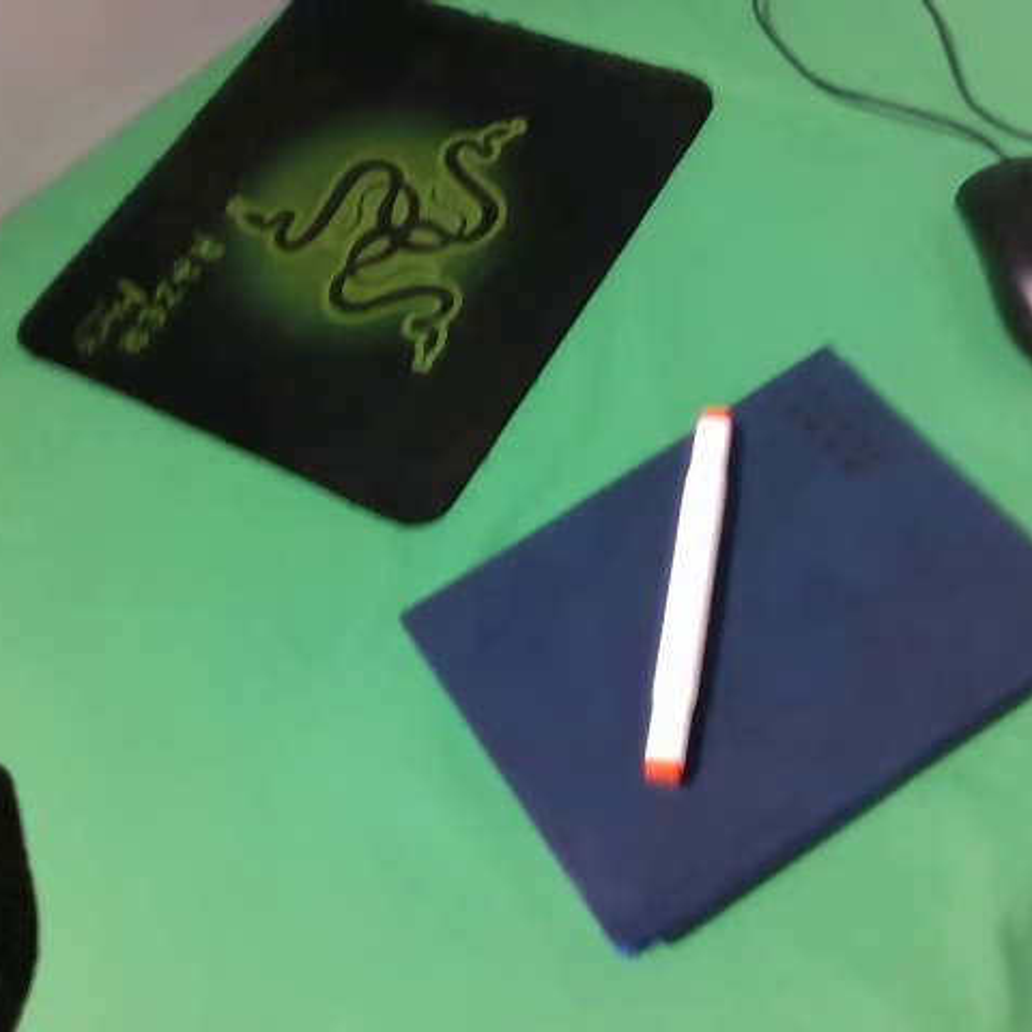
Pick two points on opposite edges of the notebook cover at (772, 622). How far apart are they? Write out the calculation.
True size ≈ 20.8 cm
Edges: (516, 792), (974, 490)
Size in the image = √((974 - 516)² + (792 - 490)²) = 549 px
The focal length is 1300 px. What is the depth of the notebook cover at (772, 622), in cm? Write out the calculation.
Distance = focal length · true size / size in the image = 1300 · 20.8 / 549 = 49.3 cm
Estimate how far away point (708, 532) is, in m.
0.493
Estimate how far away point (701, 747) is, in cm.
46.6
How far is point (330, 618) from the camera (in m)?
0.531
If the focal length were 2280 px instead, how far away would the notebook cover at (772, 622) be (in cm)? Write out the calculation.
Distance = focal length · true size / size in the image = 2280 · 20.8 / 549 = 86.4 cm
